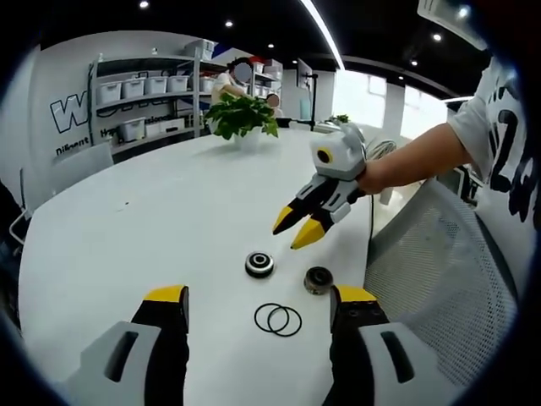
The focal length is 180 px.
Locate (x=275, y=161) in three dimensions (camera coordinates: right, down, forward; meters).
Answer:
(0.039, -0.192, 0.743)

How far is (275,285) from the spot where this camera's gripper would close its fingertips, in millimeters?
140

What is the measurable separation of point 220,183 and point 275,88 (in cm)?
470.5

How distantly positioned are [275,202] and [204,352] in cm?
36.3

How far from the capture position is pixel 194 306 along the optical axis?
0.202 metres

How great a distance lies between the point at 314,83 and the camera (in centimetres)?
177.3

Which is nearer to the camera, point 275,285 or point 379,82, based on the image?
point 275,285

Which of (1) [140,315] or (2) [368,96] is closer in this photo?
(1) [140,315]

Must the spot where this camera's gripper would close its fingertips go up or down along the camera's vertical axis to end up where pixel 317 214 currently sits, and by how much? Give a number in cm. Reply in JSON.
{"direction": "up", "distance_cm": 4.8}

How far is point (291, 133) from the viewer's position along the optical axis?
1520 mm

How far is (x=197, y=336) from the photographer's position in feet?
0.542

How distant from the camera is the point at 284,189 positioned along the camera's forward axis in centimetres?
50.9

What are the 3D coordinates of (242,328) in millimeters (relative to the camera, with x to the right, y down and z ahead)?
(-30, 151, 183)

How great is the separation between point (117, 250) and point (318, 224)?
1.237 feet

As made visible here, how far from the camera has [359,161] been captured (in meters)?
0.234

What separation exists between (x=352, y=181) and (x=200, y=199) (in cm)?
36.2

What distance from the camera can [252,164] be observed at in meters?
0.698

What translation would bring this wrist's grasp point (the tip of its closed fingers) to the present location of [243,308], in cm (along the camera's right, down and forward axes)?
(-3.4, 7.7, 9.3)

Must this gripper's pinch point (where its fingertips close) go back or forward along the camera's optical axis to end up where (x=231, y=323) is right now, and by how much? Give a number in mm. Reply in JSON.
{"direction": "forward", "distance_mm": 72}

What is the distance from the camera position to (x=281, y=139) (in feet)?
3.955

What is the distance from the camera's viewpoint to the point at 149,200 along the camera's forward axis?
43.0 cm

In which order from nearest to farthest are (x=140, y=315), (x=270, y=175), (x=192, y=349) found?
(x=140, y=315)
(x=192, y=349)
(x=270, y=175)

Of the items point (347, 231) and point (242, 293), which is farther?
point (347, 231)

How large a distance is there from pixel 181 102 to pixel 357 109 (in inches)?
181.94

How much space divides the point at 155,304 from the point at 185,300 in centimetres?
2.2

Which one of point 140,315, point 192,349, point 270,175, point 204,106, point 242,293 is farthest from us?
point 204,106

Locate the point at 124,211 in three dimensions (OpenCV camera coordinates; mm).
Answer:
(-392, 13, 381)
